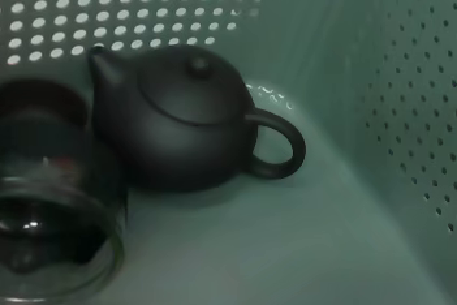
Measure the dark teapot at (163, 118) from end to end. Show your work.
Physical span ≈ 8.9 cm
Edge pixels: (92, 120), (277, 117)
Span in pixels = √((277 - 92)² + (120 - 117)²) = 185 px
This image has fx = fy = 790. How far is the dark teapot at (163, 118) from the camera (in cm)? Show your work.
Distance from the camera = focal length × physical span / span in pixels = 790 × 8.9 / 185 = 38.0 cm
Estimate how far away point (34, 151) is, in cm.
32.2
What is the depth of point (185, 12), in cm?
39.8
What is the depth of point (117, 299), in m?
0.34
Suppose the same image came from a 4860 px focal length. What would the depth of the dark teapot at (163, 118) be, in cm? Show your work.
Distance from the camera = focal length × physical span / span in pixels = 4860 × 8.9 / 185 = 233.8 cm
